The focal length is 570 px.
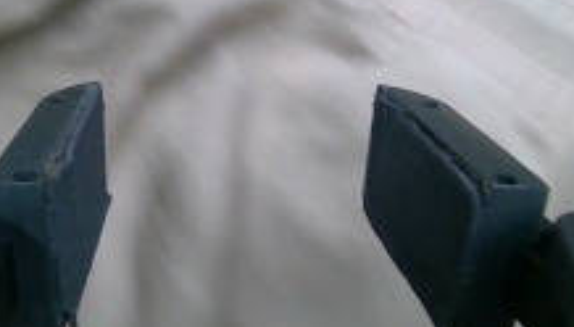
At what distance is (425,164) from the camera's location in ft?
0.288

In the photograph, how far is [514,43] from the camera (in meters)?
0.162

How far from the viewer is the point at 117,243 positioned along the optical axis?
0.118 m

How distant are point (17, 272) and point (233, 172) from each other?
70 millimetres

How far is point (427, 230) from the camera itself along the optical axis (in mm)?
88

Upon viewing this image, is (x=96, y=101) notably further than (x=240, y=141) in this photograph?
No

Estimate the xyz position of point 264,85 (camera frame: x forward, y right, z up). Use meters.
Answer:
(0.146, -0.006, 0.020)

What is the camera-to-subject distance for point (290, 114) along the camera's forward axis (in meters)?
0.144

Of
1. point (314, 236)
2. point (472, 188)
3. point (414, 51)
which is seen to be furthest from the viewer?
point (414, 51)

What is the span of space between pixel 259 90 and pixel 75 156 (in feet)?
0.235

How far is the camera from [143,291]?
0.420 ft

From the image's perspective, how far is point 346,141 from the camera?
139 mm

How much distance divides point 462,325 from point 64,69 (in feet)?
0.352

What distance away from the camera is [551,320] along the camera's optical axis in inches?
2.95

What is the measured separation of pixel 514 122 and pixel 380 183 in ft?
0.228

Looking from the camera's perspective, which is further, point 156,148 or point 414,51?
point 414,51

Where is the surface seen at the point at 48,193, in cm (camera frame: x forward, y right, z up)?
(6.9, -3.0, -0.4)

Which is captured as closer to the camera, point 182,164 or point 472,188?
point 472,188

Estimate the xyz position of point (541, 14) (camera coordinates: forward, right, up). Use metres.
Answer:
(0.167, 0.069, 0.041)

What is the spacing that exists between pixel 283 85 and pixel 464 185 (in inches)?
2.96

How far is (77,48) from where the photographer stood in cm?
14.2

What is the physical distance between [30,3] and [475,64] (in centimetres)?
12.0

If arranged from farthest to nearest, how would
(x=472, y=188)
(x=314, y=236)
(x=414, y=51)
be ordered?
(x=414, y=51) > (x=314, y=236) > (x=472, y=188)
